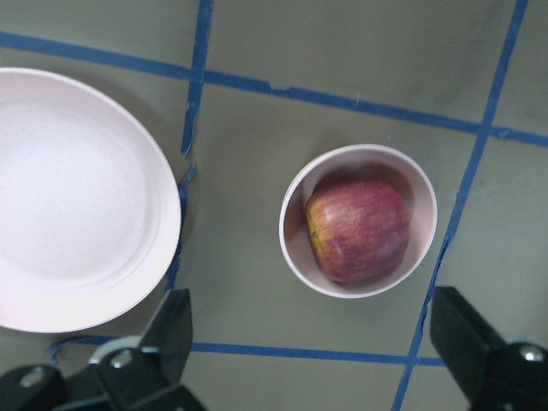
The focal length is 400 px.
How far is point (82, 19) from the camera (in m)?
0.274
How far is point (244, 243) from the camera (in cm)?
33.8
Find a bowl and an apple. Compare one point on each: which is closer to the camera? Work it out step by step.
Bowl: at (368, 162), depth ≈ 30.2 cm
Apple: at (356, 218), depth ≈ 27.2 cm
Depths: 27.2 < 30.2
Answer: apple
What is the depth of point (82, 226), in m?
0.311
